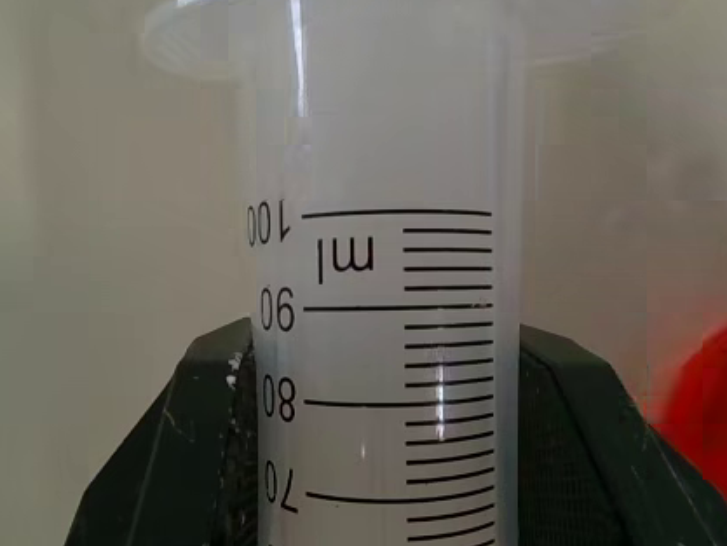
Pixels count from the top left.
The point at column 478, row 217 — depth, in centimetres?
The point at column 478, row 217 sits about 8.0 centimetres away.
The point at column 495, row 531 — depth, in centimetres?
The point at column 495, row 531 sits about 8.2 centimetres away.
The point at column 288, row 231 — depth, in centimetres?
The point at column 288, row 231 sits about 8.1 centimetres away.
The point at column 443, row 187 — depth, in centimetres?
The point at column 443, row 187 sits about 7.9 centimetres away.
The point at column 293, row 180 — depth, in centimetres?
The point at column 293, row 180 sits about 8.1 centimetres away.
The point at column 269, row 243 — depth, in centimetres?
The point at column 269, row 243 sits about 8.3 centimetres away.
